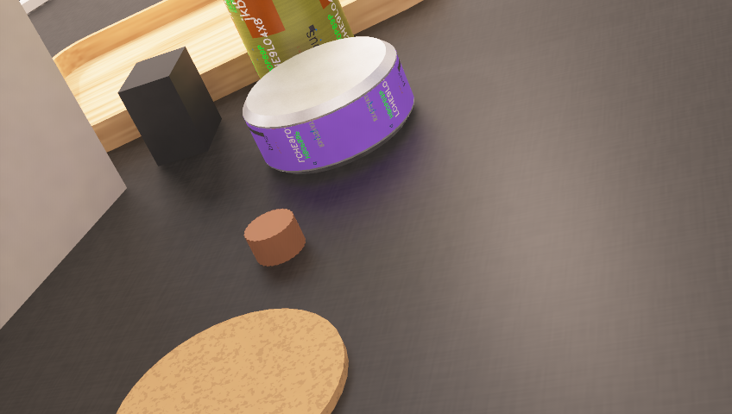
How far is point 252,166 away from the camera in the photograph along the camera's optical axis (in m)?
0.569

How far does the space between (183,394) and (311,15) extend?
25.9 centimetres

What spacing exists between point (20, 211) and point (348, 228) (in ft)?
0.580

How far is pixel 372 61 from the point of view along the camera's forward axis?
1.750ft

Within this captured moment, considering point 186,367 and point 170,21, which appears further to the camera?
point 170,21

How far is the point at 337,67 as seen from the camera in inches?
21.40

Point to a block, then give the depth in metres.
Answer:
[171, 106], 0.595 metres

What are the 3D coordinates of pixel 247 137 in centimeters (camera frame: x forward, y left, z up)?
(60.3, 6.7, 3.9)

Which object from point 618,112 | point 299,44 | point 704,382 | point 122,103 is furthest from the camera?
point 122,103

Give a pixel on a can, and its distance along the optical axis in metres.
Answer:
(329,105), 0.513 metres

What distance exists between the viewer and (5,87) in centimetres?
53.8

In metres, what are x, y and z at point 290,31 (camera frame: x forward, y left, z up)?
(0.595, 0.042, 0.097)

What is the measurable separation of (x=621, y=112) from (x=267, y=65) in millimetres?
222

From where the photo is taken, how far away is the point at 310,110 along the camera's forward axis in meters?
0.514

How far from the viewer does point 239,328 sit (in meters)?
0.436

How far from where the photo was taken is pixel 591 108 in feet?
1.595

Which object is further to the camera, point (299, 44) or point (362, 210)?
point (299, 44)

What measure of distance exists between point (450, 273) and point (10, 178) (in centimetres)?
24.4

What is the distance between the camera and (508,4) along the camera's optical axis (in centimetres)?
62.2
